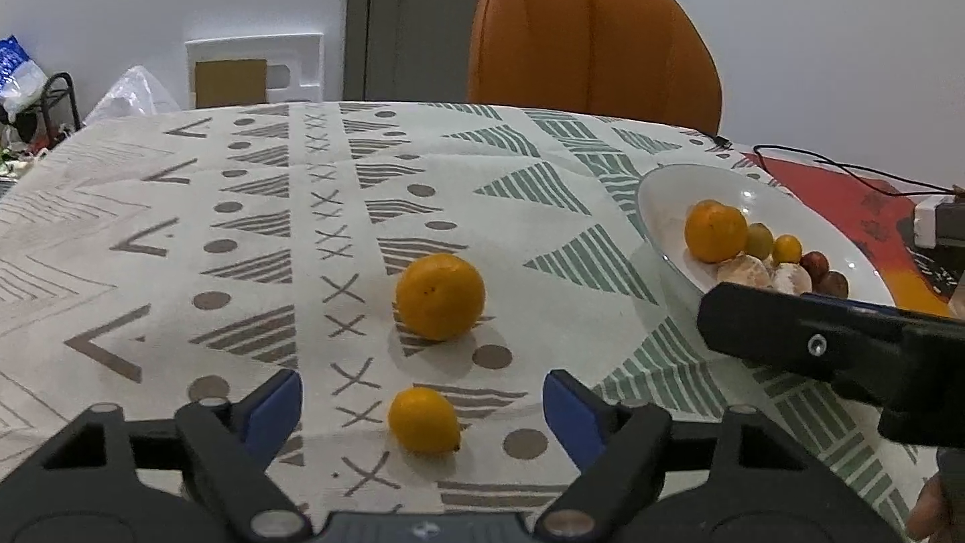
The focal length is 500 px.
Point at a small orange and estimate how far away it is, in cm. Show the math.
Location: (425, 421)
Endpoints: (387, 421), (458, 421)
Size in the image = 458 - 387 = 71 px
True size ≈ 2.6 cm
Distance = focal length * true size / size in the image = 500 * 2.6 / 71 = 18.3 cm
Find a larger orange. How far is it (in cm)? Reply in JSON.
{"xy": [439, 296], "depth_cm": 21.1}
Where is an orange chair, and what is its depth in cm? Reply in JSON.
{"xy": [590, 39], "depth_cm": 71.1}
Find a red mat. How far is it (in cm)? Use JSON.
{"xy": [845, 200], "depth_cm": 45.5}
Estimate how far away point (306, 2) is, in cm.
140.7
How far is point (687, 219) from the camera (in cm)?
28.8
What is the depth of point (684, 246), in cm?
29.9
